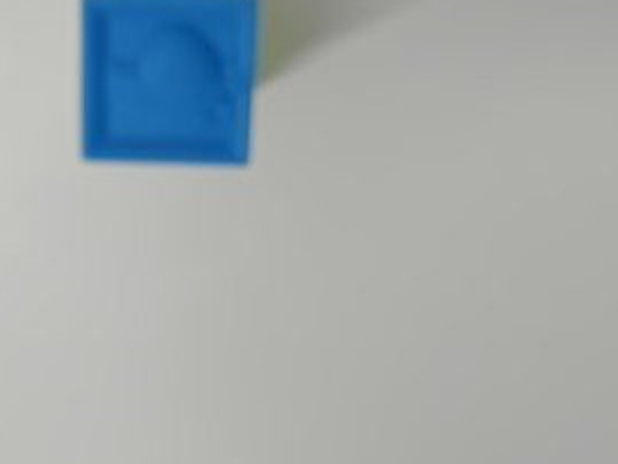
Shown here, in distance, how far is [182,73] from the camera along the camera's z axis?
1.167 feet

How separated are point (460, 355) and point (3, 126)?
0.714 feet

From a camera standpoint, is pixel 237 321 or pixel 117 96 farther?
pixel 237 321

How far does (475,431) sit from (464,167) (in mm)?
120

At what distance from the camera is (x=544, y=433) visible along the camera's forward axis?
1.720 feet

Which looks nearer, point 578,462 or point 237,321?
point 237,321

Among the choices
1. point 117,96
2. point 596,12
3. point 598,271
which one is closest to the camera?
point 117,96

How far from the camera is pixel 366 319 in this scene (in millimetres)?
499

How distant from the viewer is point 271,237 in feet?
1.59

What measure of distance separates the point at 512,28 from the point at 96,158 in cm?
19.1

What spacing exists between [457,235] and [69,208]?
0.533 ft

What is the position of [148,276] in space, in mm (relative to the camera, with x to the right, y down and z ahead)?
(-68, 19, 484)

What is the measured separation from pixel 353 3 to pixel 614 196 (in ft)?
0.45

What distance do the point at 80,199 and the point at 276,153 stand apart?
0.08 m

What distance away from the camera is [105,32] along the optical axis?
1.146ft

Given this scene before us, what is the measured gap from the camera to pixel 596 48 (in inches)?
18.63

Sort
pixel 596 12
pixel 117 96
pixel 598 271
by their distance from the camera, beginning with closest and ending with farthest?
pixel 117 96, pixel 596 12, pixel 598 271

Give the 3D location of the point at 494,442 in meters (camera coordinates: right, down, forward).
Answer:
(0.080, 0.092, 0.524)

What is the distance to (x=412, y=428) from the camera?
51.8cm

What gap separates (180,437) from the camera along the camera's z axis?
508mm

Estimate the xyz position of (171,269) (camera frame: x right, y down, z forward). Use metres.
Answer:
(-0.058, 0.016, 0.484)

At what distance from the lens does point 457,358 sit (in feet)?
1.67
